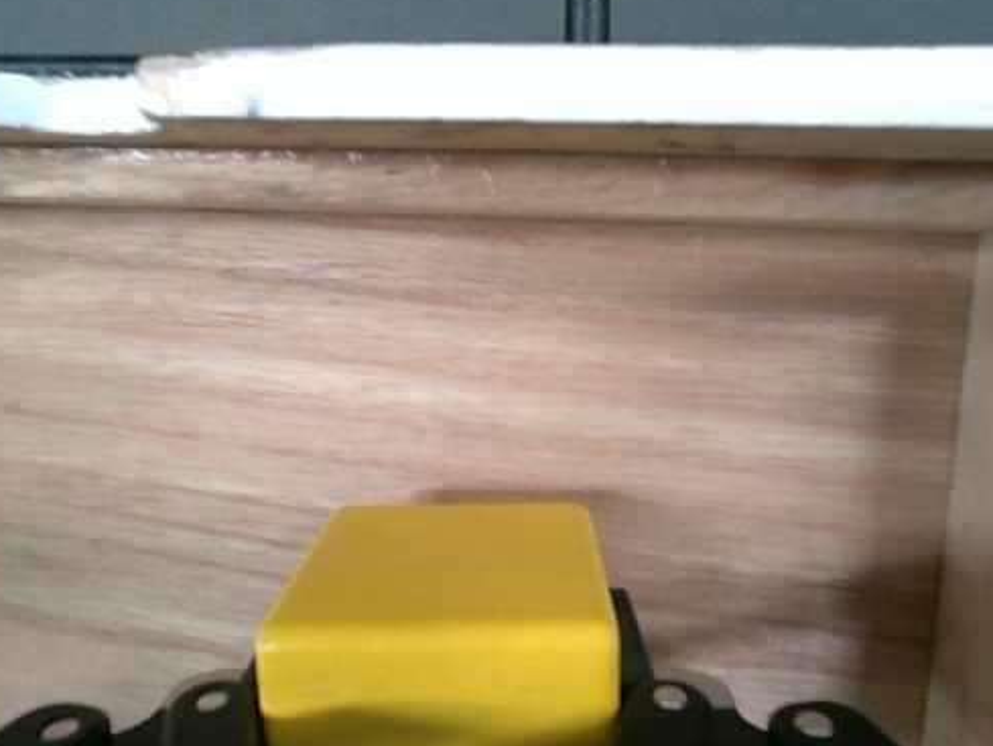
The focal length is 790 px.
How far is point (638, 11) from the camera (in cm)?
25.2
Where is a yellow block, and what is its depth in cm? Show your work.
Location: (439, 643)
Edge pixels: (258, 675), (618, 675)
Apparent span = 618 - 258 = 360 px
Physical span ≈ 4.8 cm
Depth = focal length * physical span / apparent span = 790 * 4.8 / 360 = 10.5 cm
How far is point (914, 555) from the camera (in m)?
0.161
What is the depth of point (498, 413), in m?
0.167
